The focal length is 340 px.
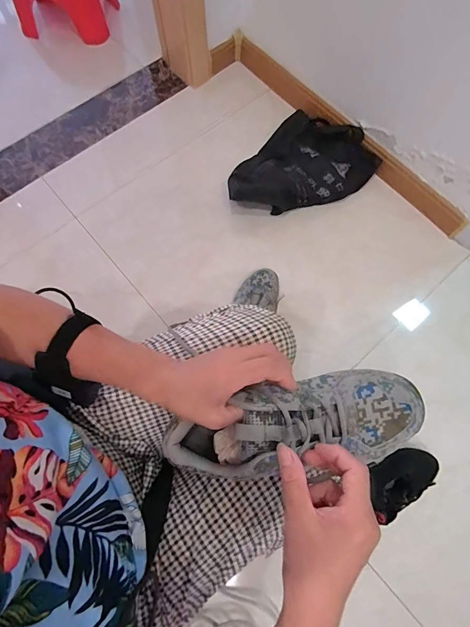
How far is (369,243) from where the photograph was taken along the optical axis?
90.1 centimetres

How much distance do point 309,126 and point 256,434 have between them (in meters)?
0.98

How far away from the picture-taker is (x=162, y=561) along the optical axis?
0.38 m

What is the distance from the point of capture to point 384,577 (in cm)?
67.3

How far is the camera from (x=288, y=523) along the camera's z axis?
27.3cm

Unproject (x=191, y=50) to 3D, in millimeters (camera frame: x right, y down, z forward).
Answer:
(-137, -822, 1059)

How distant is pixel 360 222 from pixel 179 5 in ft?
2.59

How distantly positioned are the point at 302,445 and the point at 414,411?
11.8cm

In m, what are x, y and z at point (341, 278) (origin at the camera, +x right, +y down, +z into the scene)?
(0.277, -0.091, 0.884)

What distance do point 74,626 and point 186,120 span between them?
1.16 metres

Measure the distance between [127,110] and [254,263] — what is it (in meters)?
0.69

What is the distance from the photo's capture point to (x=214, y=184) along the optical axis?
0.97 m

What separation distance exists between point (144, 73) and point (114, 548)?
1298 mm

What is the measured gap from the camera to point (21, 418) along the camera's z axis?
0.31 meters

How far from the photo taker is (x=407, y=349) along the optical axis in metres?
0.85

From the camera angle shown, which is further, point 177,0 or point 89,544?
point 177,0

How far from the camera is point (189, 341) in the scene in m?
0.45

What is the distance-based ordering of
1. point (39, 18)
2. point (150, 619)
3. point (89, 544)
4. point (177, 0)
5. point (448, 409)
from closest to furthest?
point (89, 544) → point (150, 619) → point (448, 409) → point (177, 0) → point (39, 18)

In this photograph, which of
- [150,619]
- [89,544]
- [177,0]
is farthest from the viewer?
[177,0]

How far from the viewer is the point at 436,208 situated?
912mm

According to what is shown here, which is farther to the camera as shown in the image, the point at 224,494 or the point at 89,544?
the point at 224,494

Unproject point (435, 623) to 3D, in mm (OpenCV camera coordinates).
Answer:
(385, 594, 650)

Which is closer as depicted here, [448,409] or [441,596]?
[441,596]
